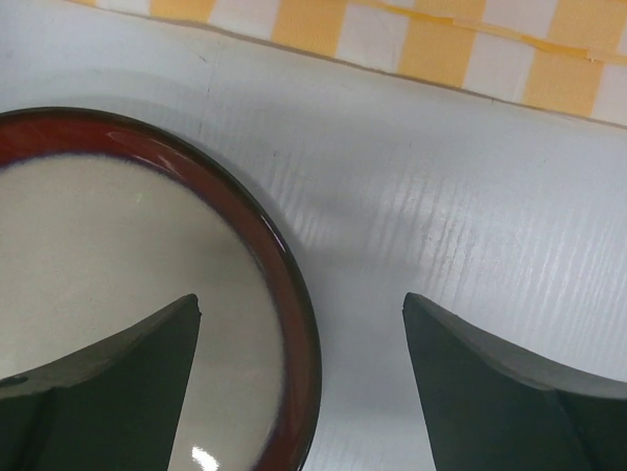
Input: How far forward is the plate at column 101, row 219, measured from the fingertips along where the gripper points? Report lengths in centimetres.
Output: 3.9 centimetres
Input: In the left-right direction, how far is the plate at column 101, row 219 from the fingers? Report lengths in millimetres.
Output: 84 millimetres to the left
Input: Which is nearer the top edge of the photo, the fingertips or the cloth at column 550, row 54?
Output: the cloth at column 550, row 54
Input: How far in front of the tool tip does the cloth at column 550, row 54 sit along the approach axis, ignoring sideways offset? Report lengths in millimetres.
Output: 74 millimetres
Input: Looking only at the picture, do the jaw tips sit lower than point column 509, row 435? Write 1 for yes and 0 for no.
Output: 0
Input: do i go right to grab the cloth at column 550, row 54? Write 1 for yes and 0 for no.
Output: 1
